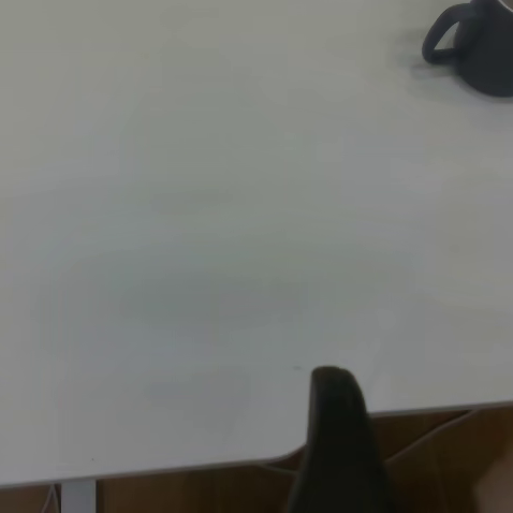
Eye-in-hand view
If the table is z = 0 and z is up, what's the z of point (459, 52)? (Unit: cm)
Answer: 1.9 centimetres.
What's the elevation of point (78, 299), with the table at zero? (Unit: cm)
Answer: 0.0 centimetres.
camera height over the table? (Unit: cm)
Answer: 45.3 centimetres.
